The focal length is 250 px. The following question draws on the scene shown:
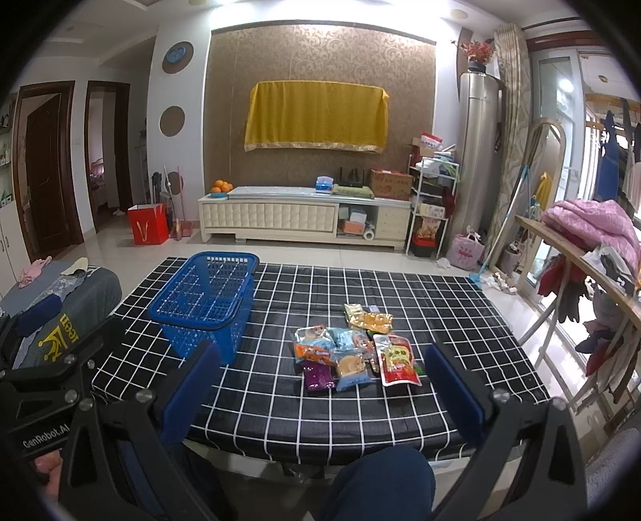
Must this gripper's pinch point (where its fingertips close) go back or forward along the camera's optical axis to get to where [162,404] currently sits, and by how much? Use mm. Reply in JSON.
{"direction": "back", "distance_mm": 67}

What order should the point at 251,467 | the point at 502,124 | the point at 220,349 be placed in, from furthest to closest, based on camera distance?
the point at 502,124
the point at 251,467
the point at 220,349

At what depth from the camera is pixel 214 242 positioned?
1932 mm

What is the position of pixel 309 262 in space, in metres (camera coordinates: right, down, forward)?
(-0.088, -0.064, 1.735)

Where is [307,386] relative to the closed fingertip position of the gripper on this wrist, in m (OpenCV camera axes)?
(-0.028, 0.169, 0.278)

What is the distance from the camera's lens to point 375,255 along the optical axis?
191.7 cm

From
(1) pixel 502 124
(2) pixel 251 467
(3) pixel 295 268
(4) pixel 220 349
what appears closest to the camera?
(4) pixel 220 349

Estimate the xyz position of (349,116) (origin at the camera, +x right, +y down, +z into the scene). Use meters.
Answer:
(0.224, -1.266, 1.700)

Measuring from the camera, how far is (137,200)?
277.7cm

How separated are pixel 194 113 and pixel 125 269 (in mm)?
1488

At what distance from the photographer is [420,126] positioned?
1.760 m

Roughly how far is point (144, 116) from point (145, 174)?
85.9 centimetres

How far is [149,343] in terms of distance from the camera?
1.456 ft

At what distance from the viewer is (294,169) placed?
1987 millimetres

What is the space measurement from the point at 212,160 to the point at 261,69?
961 mm

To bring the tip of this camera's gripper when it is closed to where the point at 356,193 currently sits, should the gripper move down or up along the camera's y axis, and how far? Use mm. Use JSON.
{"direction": "up", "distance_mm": 632}

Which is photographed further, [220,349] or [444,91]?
[444,91]

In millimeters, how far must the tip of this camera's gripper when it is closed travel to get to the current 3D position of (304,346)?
316

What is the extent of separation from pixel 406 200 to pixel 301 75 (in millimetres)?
1399

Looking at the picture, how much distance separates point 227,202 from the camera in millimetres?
1785

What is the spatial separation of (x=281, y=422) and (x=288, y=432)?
0.073 feet

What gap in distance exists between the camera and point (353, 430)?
0.336m

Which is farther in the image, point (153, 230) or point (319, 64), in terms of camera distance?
point (153, 230)

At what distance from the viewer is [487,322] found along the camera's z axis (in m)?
0.586

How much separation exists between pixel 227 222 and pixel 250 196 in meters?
0.299

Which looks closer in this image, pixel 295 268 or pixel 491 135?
pixel 295 268

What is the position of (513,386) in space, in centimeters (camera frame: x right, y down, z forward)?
(43.1, 25.8, 38.3)
